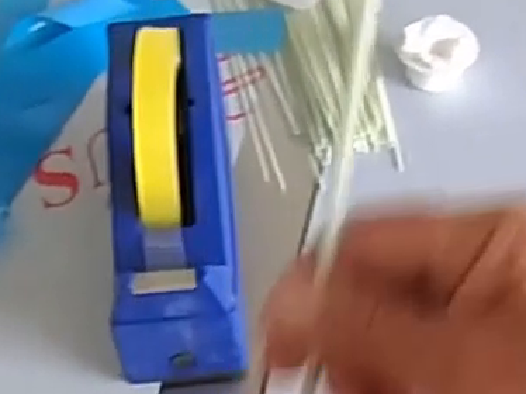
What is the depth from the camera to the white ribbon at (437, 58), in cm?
63.8
